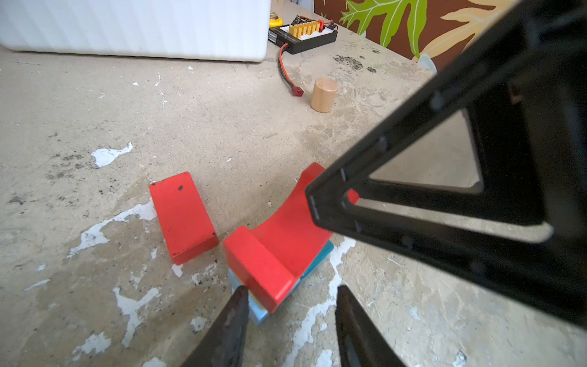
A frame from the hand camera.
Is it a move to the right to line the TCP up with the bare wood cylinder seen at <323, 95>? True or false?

True

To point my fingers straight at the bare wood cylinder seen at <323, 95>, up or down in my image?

Up

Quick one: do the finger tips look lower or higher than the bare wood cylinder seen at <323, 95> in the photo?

Lower

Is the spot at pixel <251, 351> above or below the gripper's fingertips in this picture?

Below

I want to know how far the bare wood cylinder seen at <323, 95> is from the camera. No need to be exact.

Approximately 0.25 m

